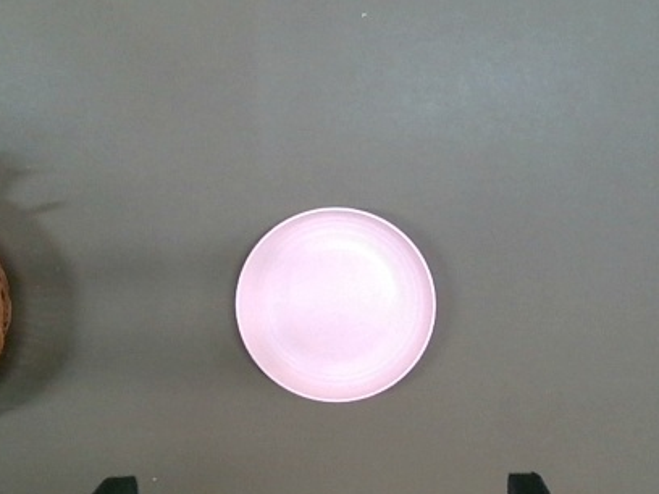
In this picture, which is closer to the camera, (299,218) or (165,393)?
(299,218)

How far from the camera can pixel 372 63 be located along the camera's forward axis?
60.6 centimetres

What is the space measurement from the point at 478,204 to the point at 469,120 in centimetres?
8.3

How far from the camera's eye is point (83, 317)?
65.6 cm

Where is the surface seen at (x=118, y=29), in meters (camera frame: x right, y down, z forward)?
(-0.202, -0.209, 0.615)

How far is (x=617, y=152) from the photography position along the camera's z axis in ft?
1.984

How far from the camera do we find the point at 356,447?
66.1 cm

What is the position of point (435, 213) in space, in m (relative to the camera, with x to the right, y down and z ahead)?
(0.106, -0.033, 0.622)

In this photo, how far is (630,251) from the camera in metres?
0.618

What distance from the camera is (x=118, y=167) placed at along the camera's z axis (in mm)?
633

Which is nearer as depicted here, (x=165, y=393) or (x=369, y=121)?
(x=369, y=121)

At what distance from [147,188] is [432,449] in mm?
400

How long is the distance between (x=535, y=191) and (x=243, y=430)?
391mm

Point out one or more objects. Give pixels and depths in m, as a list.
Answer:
- pale pink plate (335, 304): 0.632 m

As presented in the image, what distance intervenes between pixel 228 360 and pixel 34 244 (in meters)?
0.228

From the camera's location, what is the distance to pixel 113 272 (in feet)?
2.125

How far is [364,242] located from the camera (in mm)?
621
